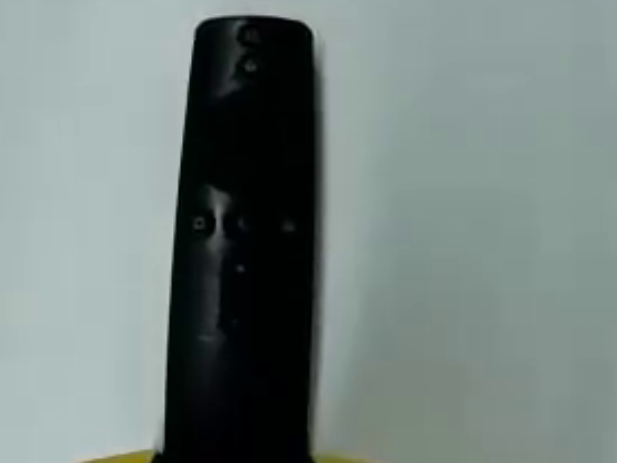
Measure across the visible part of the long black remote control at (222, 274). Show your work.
Actual size: about 3.4 cm
Edges: (172, 273), (312, 278)
Size in pixels = sqrt((312 - 172)^2 + (278 - 273)^2) = 140 px
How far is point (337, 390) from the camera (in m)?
0.12
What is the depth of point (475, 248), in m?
0.13
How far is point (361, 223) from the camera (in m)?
0.14
